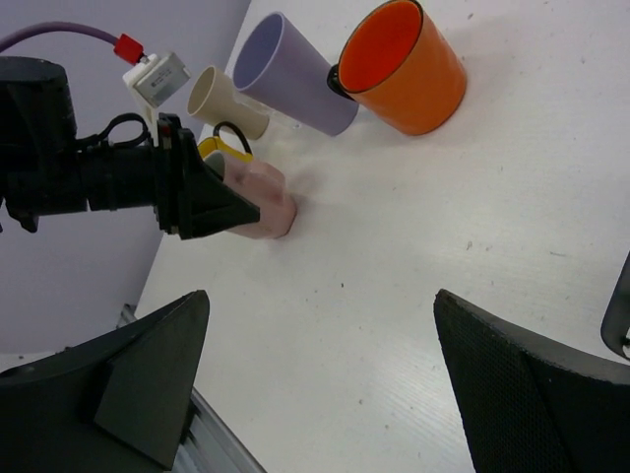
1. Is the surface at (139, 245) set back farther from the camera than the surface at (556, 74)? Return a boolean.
True
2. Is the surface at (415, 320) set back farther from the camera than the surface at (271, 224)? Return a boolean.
False
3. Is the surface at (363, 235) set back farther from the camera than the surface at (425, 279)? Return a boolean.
True
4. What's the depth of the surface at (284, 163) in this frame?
52.6 cm.
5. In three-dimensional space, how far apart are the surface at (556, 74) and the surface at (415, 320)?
21.8 cm.
